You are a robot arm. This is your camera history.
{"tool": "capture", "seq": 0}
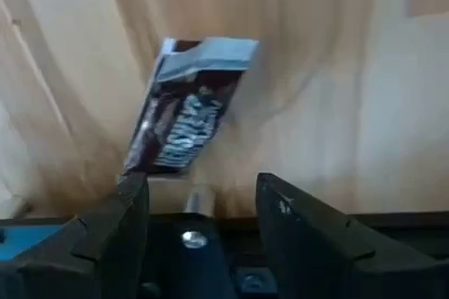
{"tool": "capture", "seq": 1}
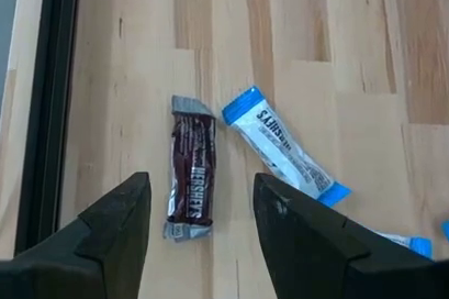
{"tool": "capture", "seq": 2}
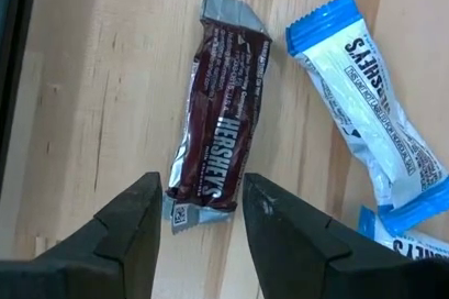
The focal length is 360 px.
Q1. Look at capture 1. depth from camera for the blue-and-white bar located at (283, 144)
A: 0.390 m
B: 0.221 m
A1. B

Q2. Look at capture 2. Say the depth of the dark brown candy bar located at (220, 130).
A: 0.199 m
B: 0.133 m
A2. B

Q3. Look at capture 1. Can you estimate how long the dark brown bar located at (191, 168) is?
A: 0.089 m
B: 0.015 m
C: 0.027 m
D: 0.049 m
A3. A

